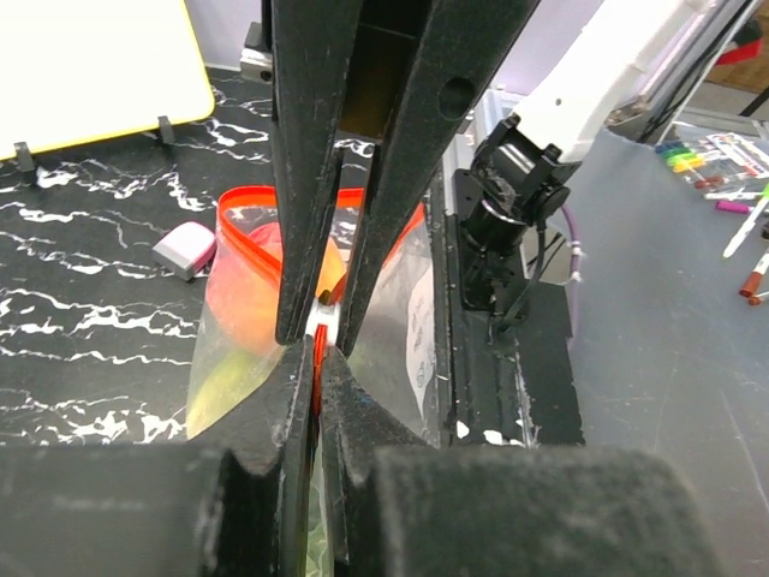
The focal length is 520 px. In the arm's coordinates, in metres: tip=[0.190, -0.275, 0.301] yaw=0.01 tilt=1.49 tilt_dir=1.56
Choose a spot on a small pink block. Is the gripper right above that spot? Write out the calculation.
Small pink block: at (185, 249)
Where the gripper would land: (260, 541)
Gap right in the picture ≈ -0.091 m
Gap up in the picture ≈ 0.249 m
Picture right, in the arm's axes = (cos(yaw), sin(yaw)) = (cos(0.01), sin(0.01)) = (1.000, 0.010)
Picture up, in the arm's axes = (-sin(yaw), cos(yaw)) = (-0.010, 1.000)
Move = gap right * picture right + gap up * picture up = -0.091 * (1.000, 0.010) + 0.249 * (-0.010, 1.000) = (-0.093, 0.248) m
Target = tip + move = (0.190, -0.275) + (-0.093, 0.248) = (0.097, -0.027) m
Length of the move = sqrt((-0.093)^2 + 0.248^2) = 0.265 m
Lined up (within 0.02 m)? 0.265 >= 0.02, so no
